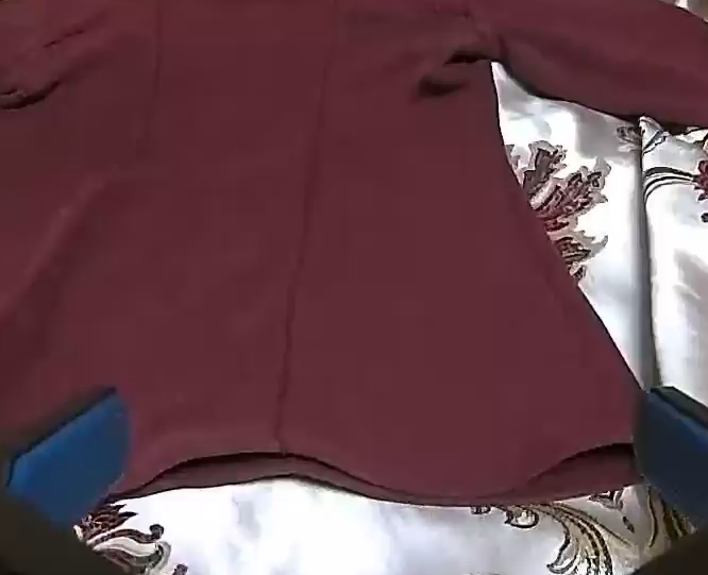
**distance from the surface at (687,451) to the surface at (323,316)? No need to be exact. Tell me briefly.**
They're about 27 centimeters apart.

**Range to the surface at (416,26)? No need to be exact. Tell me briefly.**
I'd say 53 centimeters.

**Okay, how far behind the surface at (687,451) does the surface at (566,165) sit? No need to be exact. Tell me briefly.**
The surface at (566,165) is 30 centimeters farther back.

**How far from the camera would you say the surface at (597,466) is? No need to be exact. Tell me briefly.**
28 centimeters.

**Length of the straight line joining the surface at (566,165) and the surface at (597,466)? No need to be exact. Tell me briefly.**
Best guess: 19 centimeters.

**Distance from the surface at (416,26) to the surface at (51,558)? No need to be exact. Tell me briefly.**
My estimate is 51 centimeters.

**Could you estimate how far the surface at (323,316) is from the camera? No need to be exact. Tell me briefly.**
Roughly 37 centimeters.

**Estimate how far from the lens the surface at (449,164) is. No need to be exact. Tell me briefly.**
Roughly 44 centimeters.

